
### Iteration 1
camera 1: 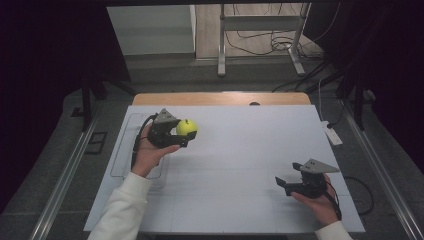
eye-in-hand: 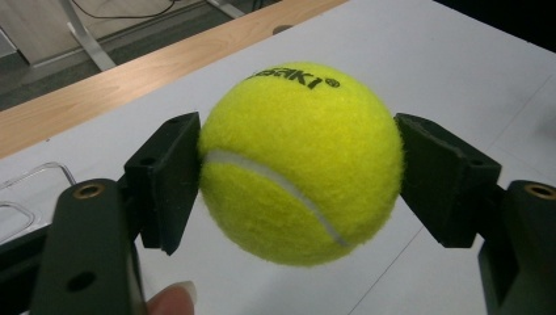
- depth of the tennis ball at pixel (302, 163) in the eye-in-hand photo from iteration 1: 7.6 cm
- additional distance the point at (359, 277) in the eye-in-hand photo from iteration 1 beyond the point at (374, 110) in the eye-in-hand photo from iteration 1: 12.6 cm

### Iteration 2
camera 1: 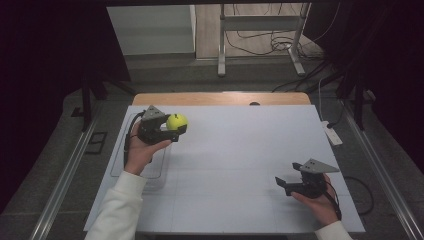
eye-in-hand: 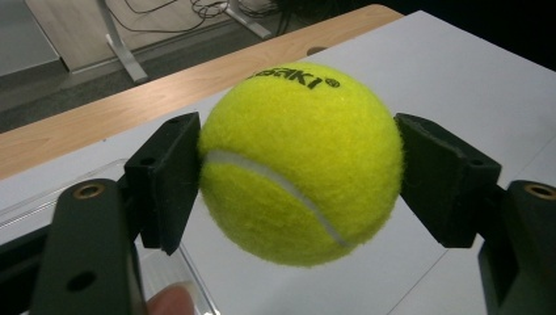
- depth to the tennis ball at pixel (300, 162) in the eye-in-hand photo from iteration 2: 7.6 cm
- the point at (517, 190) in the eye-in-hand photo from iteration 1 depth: 7.1 cm

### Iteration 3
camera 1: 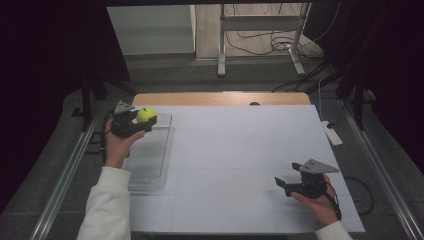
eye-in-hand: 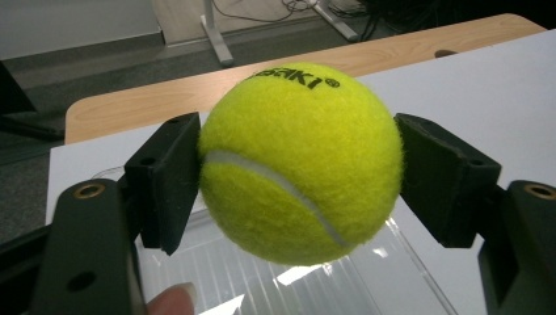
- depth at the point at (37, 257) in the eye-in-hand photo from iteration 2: 6.7 cm
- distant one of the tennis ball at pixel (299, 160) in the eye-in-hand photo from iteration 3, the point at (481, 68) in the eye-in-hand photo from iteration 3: the point at (481, 68) in the eye-in-hand photo from iteration 3
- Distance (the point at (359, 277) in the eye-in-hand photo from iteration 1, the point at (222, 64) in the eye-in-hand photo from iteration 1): 28.6 cm
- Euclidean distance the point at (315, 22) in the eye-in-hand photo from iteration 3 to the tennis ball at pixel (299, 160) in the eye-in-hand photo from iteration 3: 201.9 cm
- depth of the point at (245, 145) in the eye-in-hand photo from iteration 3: 8.2 cm
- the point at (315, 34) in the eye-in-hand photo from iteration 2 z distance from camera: 52.1 cm
